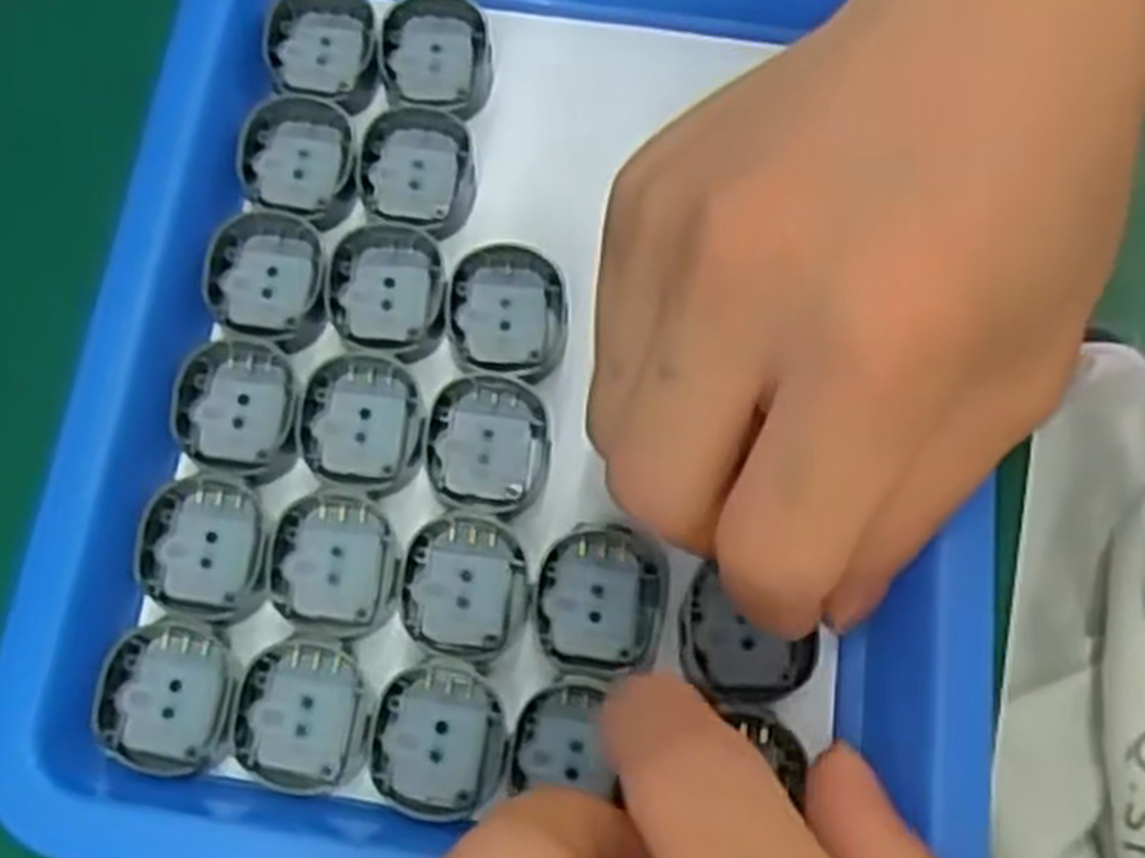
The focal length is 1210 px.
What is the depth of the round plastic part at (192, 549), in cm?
23.8
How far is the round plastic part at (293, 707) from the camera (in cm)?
22.8
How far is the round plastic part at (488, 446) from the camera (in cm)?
24.7
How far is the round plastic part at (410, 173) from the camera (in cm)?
26.8
